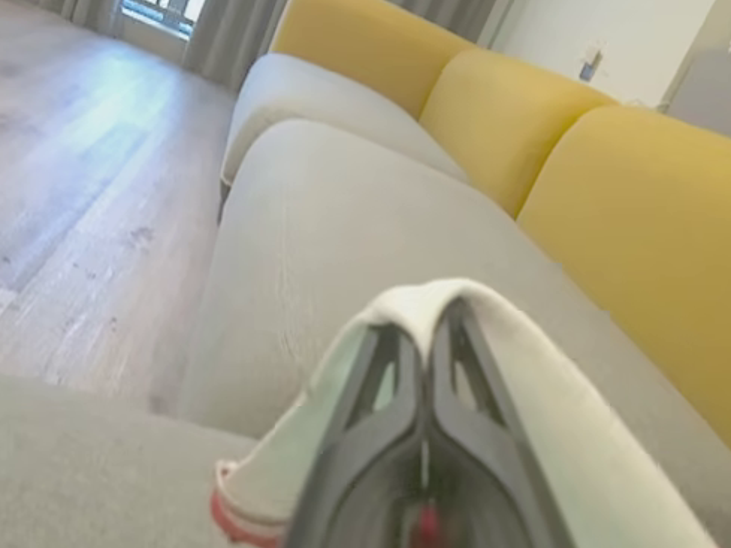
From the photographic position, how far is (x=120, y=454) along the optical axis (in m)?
0.340

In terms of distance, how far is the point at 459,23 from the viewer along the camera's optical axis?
356.0cm

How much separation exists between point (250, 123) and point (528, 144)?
2.142 ft

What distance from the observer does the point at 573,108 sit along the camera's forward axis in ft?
5.471

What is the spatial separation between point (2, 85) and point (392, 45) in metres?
1.298

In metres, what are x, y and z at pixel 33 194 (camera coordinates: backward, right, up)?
(-1.481, -0.652, 0.157)

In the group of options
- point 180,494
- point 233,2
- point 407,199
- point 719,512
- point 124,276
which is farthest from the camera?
point 233,2

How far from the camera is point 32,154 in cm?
166.6

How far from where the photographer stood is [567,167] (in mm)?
1529

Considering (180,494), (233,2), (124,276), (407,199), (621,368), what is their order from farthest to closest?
(233,2), (124,276), (407,199), (621,368), (180,494)

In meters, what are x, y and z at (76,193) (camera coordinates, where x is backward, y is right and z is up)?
(-1.585, -0.607, 0.172)

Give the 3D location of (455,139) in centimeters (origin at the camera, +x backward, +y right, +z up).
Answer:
(-221.1, 27.4, 41.1)

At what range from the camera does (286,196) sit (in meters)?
0.988

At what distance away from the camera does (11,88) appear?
2.052 meters

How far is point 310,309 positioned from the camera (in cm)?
65.5

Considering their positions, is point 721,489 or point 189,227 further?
point 189,227

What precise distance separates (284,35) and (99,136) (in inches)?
37.98

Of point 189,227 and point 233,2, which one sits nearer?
point 189,227

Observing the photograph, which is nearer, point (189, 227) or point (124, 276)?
point (124, 276)

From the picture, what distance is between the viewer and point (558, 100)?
1.695 meters

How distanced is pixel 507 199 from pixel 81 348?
1.034m

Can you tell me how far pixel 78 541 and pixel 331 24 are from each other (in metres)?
2.567

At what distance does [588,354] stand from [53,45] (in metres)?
2.560
